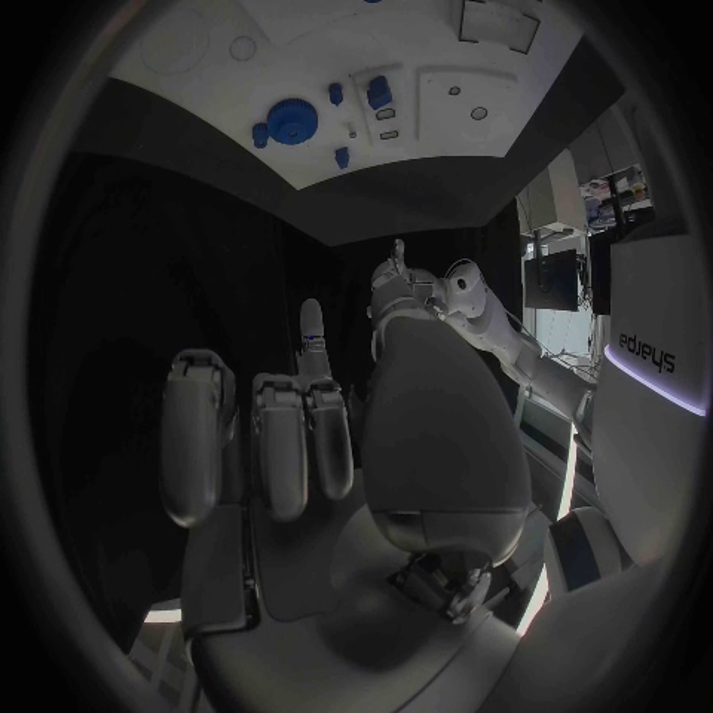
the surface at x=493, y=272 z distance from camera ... 111.5 cm
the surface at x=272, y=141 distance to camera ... 19.7 cm
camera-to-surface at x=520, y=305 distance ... 110.5 cm
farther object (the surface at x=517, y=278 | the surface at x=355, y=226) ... the surface at x=517, y=278
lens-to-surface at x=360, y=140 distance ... 22.4 cm
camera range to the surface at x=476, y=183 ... 31.7 cm
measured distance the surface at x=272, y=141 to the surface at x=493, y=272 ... 143.3 cm
